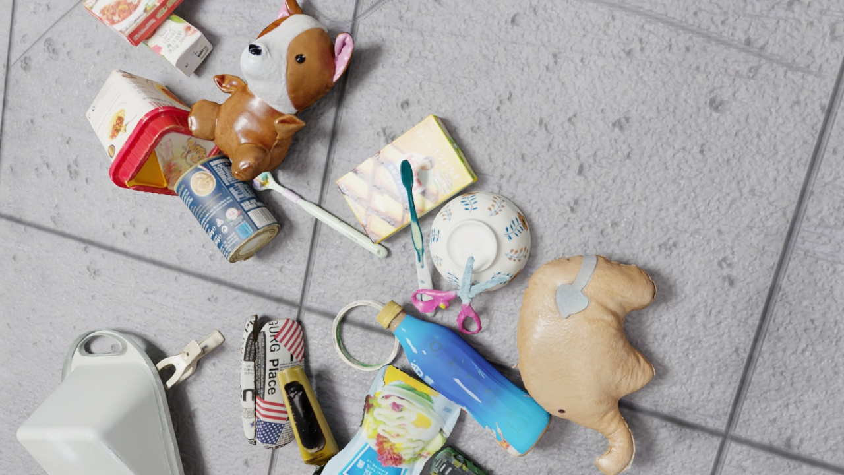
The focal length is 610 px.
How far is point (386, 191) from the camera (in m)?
0.669
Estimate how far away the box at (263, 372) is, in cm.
74.9
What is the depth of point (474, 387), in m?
0.641
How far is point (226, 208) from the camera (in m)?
0.689
